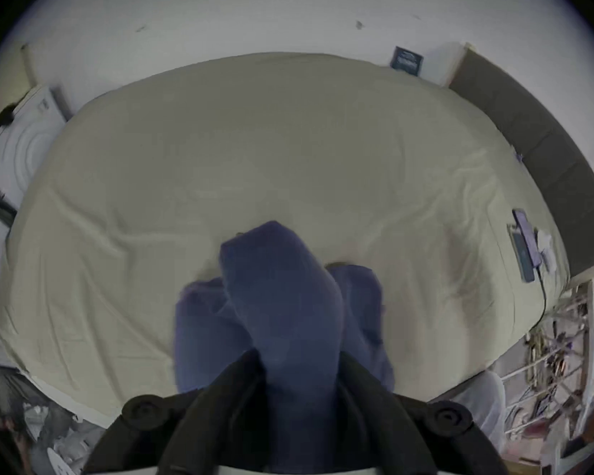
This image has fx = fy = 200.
[request] Tell me the distance between the camera and the point at (433,105). In cm, please.
[reply] 49.4 cm.
[request] Check whether the distance from the camera to the point at (268,217) exceeds 20 cm.
[reply] Yes.
[request] I want to know how far the point at (183,210) is from the camera. In cm, please.
[reply] 24.1 cm.
